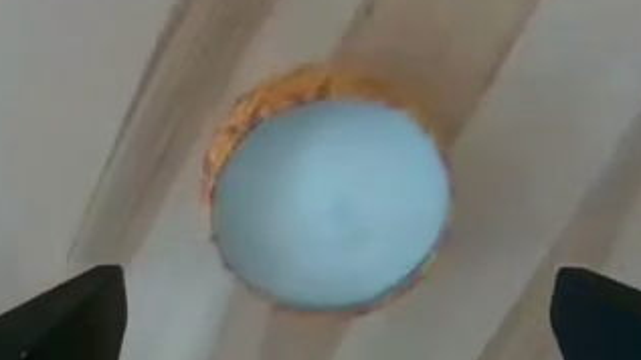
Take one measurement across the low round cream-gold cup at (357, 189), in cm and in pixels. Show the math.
True span ≈ 5.9 cm
Opposite edges: (205, 189), (449, 189)
Apparent span = 449 - 205 = 244 px
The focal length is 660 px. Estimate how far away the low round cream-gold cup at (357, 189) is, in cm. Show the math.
Depth = focal length × true span / apparent span = 660 × 5.9 / 244 = 16.0 cm
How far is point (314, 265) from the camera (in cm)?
16.6
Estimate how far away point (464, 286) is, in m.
0.21
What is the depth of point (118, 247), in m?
0.19
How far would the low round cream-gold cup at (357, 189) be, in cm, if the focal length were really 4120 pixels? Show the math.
Depth = focal length × true span / apparent span = 4120 × 5.9 / 244 = 99.6 cm
